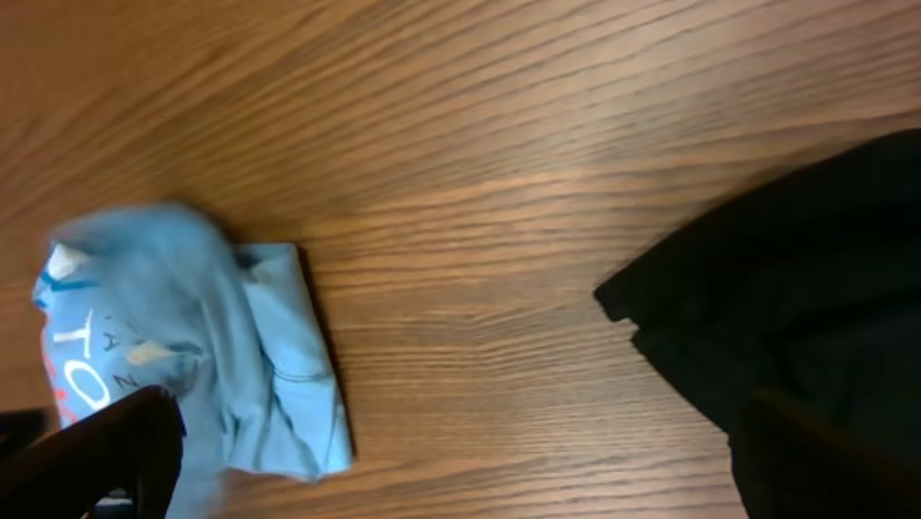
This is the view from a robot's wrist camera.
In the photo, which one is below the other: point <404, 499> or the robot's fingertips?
In the photo, point <404, 499> is below the robot's fingertips.

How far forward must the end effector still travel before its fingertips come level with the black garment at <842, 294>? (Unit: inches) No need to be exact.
Around 6in to go.

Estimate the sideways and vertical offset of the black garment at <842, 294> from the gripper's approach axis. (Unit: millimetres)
Go 171mm right and 73mm down.

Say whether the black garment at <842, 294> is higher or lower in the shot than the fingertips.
The black garment at <842, 294> is higher in the shot.

